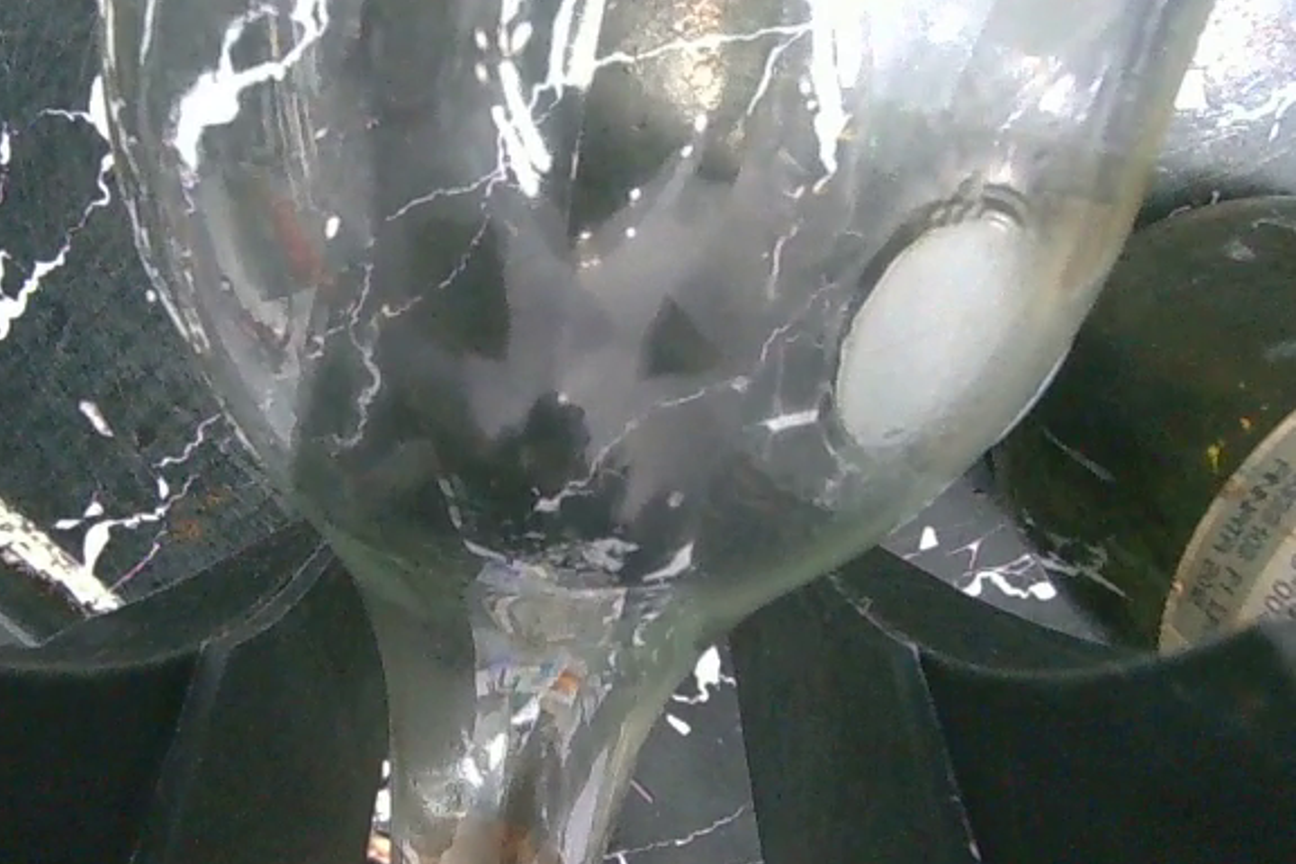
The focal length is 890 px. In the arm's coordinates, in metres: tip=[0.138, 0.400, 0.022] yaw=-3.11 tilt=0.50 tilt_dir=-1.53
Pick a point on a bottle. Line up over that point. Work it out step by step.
Bottle: at (1193, 327)
Going straight down, the gripper lands at: (568, 470)
Gap right in the picture ≈ 0.083 m
Gap up in the picture ≈ 0.034 m
Picture right, in the arm's axes = (cos(yaw), sin(yaw)) = (cos(-3.11), sin(-3.11)) = (-1.000, -0.032)
Picture up, in the arm's axes = (-sin(yaw), cos(yaw)) = (0.032, -1.000)
Move = gap right × picture right + gap up × picture up = 0.083 × (-1.000, -0.032) + 0.034 × (0.032, -1.000) = (-0.082, -0.037) m
Goal = tip + move = (0.138, 0.400) + (-0.082, -0.037) = (0.056, 0.363) m
Length of the move = √((-0.082)² + (-0.037)²) = 0.090 m
Lined up before moving (within 0.02 m)? 0.090 ≥ 0.02, so no
